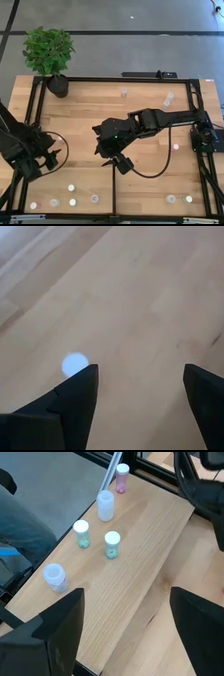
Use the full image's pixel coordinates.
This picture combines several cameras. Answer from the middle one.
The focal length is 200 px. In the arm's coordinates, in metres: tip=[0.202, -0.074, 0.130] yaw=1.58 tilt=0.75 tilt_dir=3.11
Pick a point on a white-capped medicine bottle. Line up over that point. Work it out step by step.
White-capped medicine bottle: at (75, 363)
Spot straight below the gripper: (126, 402)
Error right in the picture ≈ -0.068 m
Error up in the picture ≈ 0.051 m
Picture right, in the arm's axes = (cos(yaw), sin(yaw)) = (cos(1.58), sin(1.58)) = (-0.009, 1.000)
Picture up, in the arm's axes = (-sin(yaw), cos(yaw)) = (-1.000, -0.009)
Move = error right * picture right + error up * picture up = -0.068 * (-0.009, 1.000) + 0.051 * (-1.000, -0.009) = (-0.050, -0.068) m
New position = tip + move = (0.202, -0.074) + (-0.050, -0.068) = (0.152, -0.142) m
Distance to move = sqrt((-0.050)^2 + (-0.068)^2) = 0.084 m
Lined up already (within 0.02 m)? 0.084 >= 0.02, so no
